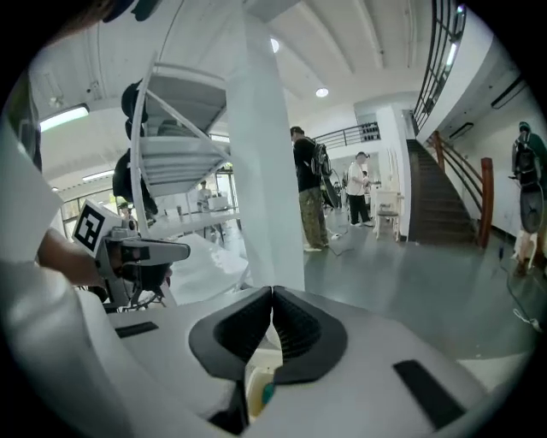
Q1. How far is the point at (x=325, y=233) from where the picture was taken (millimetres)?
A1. 1790

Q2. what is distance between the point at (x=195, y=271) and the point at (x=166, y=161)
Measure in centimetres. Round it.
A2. 84

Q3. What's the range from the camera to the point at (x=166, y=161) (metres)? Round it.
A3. 0.65

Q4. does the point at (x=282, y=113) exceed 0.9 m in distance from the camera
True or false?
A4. False

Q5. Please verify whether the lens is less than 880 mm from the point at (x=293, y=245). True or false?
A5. True

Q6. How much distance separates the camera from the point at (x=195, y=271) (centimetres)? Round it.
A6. 89

